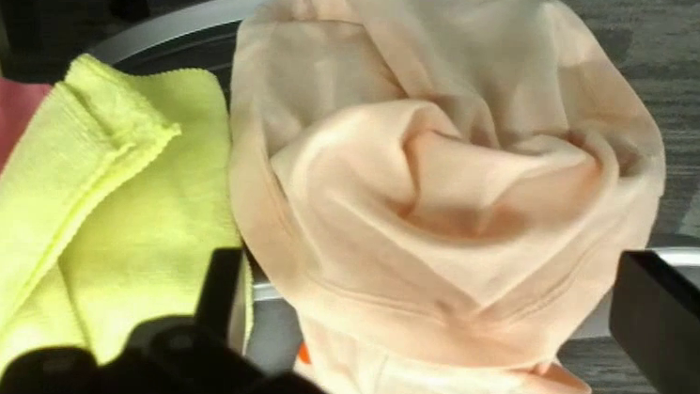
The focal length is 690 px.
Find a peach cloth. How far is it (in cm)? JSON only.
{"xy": [451, 162], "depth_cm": 22.9}
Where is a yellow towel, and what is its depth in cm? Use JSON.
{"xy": [46, 262], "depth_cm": 24.1}
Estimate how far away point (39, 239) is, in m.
0.236
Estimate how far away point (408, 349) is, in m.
0.233
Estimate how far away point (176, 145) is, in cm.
30.1
